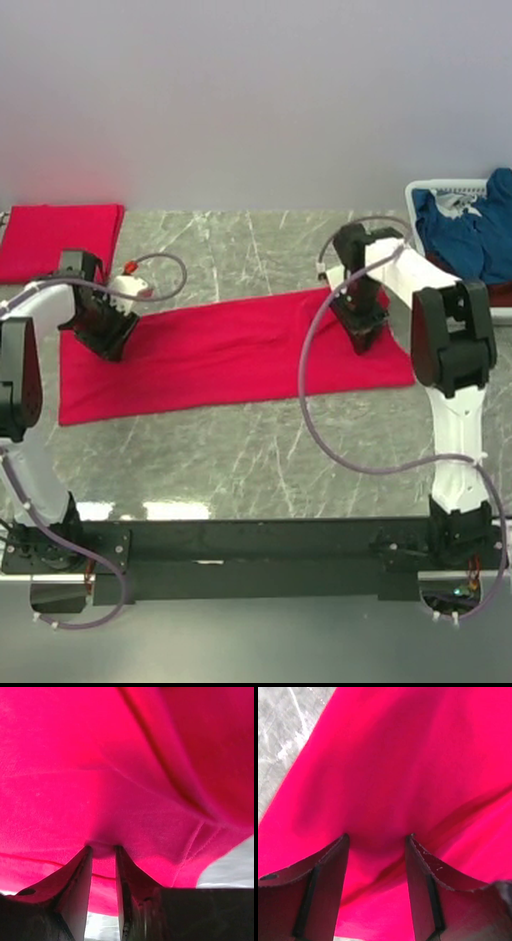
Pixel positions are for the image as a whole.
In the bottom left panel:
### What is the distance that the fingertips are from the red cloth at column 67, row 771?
6.1 cm

